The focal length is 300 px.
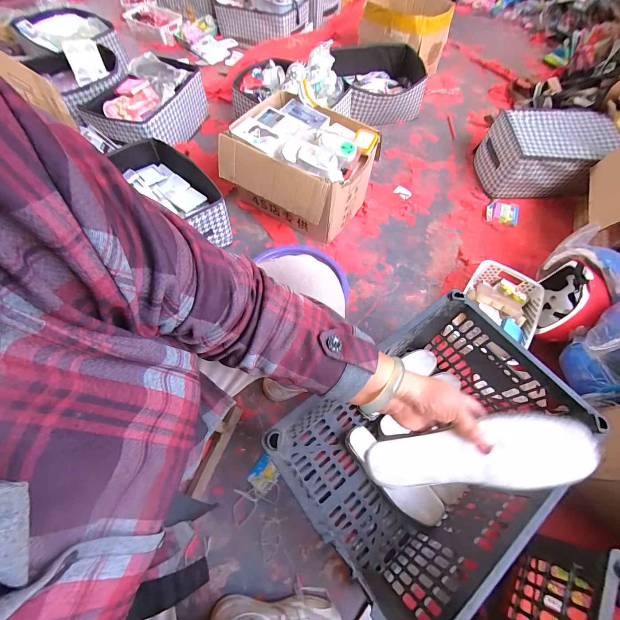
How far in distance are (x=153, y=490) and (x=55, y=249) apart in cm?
18.2

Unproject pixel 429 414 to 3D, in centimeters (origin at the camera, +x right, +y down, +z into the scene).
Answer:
(13.6, 11.9, 33.8)

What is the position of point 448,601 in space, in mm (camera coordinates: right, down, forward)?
(196, 412, 421)

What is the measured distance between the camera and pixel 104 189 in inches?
6.89

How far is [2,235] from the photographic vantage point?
0.429 ft

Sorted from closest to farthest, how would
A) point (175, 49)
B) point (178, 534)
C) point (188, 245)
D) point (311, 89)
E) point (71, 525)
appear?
point (71, 525) < point (188, 245) < point (178, 534) < point (311, 89) < point (175, 49)

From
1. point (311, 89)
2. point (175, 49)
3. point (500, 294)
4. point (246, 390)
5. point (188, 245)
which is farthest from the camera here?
point (175, 49)

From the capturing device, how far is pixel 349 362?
317mm

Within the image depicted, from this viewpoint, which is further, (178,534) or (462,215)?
(462,215)

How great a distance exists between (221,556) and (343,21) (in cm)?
265.0

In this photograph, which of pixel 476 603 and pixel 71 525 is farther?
pixel 476 603

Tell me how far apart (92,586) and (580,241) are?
114.8 centimetres

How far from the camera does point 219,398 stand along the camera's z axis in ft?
1.38

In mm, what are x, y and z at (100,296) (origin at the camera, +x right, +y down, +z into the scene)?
(-116, -8, 165)

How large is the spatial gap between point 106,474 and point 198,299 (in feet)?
0.43

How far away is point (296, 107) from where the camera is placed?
3.016 feet

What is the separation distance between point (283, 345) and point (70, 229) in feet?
0.66

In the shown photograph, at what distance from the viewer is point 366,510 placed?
65.9 cm

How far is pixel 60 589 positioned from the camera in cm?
16.8

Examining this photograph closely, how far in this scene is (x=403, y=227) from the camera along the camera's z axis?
1.09 metres

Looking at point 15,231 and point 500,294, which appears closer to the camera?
point 15,231

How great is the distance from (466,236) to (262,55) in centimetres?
155.4

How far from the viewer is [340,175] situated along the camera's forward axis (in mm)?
849
